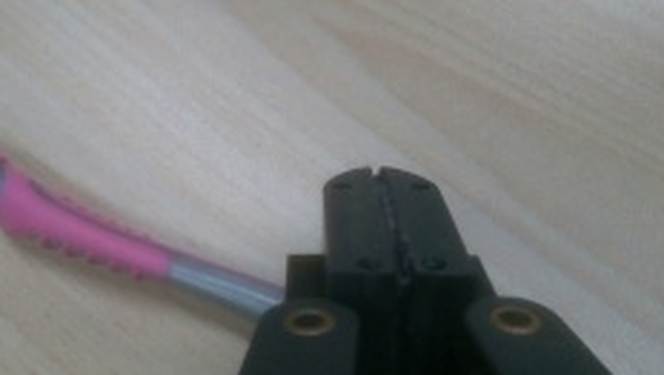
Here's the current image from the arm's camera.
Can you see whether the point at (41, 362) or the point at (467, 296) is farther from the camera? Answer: The point at (41, 362)
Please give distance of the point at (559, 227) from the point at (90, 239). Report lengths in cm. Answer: 10 cm
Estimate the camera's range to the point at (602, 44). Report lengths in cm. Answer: 15 cm
